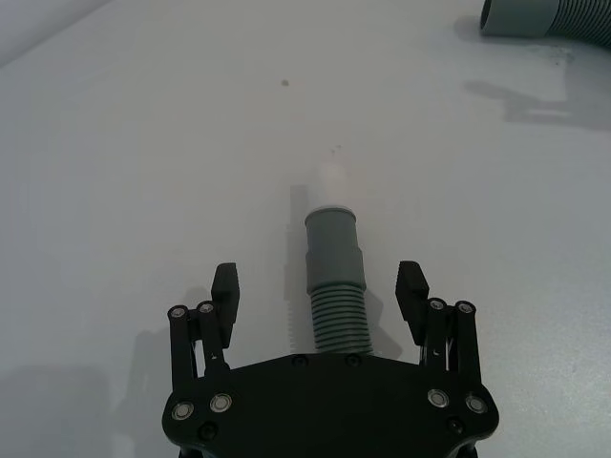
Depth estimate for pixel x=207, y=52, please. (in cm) approximately 27.6 cm
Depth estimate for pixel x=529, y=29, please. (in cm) approximately 24.8 cm
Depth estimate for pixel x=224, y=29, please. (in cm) approximately 28.9 cm
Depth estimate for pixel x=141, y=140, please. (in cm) approximately 23.8 cm
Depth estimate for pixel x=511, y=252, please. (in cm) approximately 19.4 cm
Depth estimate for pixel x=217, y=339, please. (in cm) approximately 13.4 cm
